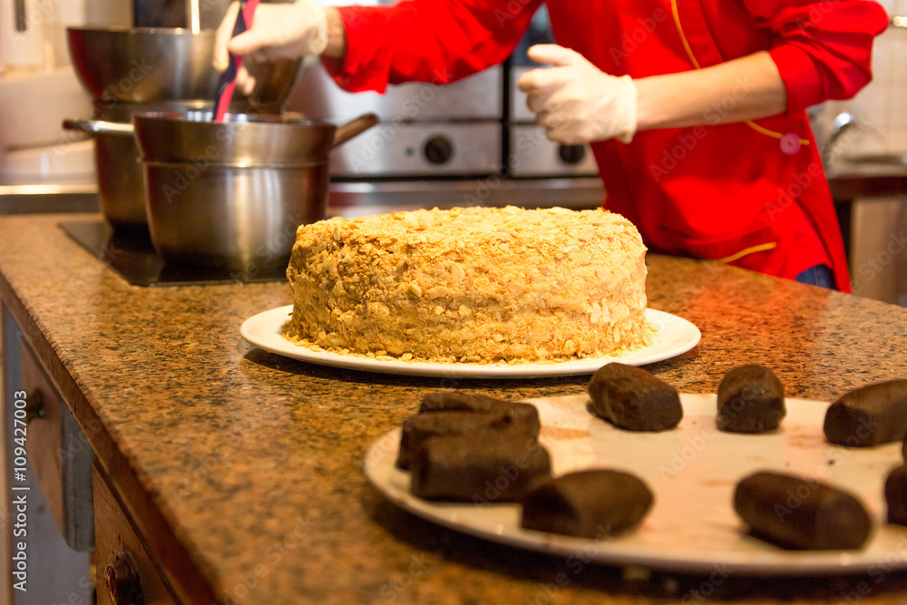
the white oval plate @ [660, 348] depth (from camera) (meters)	1.00
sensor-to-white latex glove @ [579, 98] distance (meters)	1.40
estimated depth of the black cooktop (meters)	1.40
